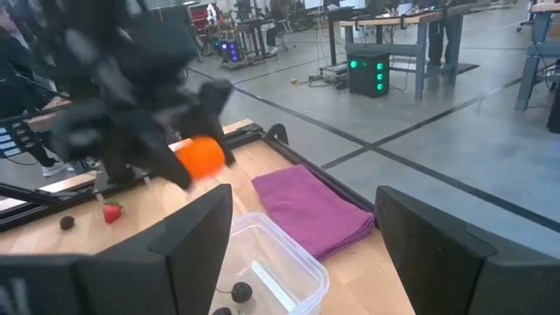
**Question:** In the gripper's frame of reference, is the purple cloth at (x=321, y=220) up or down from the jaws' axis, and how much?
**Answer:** 0.196 m down

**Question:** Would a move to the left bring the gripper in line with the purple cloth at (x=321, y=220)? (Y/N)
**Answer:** N

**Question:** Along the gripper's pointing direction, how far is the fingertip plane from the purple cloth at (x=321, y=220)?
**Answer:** 0.285 m

